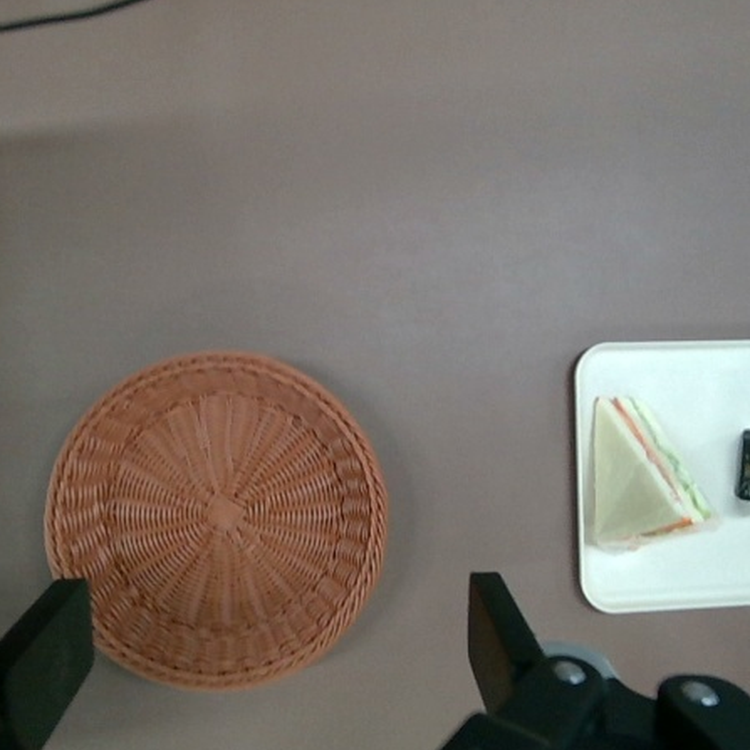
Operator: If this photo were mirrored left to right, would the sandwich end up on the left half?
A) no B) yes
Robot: B
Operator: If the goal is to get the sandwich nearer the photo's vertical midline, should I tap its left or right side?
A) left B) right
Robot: B
